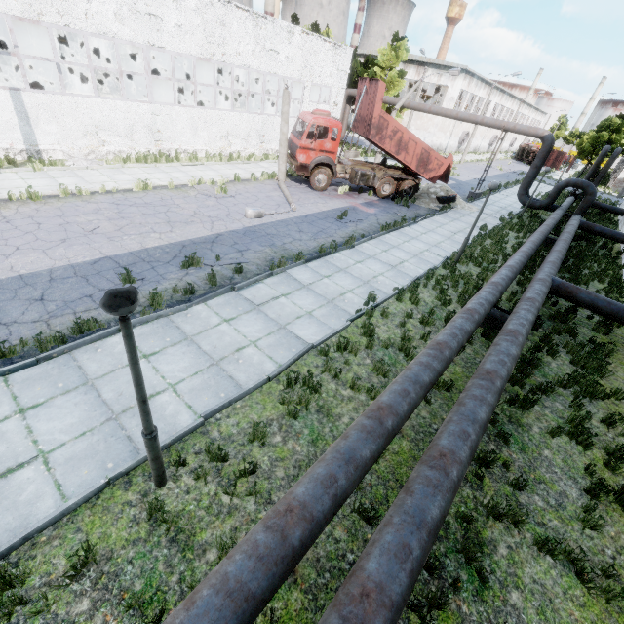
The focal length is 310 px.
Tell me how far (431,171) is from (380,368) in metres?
17.1

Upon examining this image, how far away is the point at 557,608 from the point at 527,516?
3.45 ft

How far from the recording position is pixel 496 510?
15.5 feet

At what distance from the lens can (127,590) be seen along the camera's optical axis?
3.65m

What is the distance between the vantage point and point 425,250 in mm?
14117

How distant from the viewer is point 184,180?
52.5 feet

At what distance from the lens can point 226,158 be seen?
21438 millimetres

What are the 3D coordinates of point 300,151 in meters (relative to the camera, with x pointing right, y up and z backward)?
(-0.61, 8.77, -17.06)

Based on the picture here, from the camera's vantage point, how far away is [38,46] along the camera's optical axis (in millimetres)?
18031

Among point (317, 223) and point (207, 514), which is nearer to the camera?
point (207, 514)

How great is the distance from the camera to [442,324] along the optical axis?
941 cm

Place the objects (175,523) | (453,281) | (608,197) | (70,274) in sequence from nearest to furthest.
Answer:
(175,523)
(70,274)
(453,281)
(608,197)

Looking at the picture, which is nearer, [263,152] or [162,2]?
[162,2]

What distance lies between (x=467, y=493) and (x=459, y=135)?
186 feet

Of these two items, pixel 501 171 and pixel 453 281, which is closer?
pixel 453 281

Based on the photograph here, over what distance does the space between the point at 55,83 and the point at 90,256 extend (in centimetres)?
1760

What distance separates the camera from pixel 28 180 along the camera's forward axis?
1257 cm

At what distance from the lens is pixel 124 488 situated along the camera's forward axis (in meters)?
4.47

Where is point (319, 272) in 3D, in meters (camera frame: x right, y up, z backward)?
(0.25, 1.35, -10.67)

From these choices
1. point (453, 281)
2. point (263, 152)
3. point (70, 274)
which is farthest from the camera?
point (263, 152)

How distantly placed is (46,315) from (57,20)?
1450 centimetres

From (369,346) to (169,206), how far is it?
34.3 ft

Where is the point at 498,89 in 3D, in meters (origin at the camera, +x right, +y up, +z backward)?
(30.52, 36.42, -51.00)
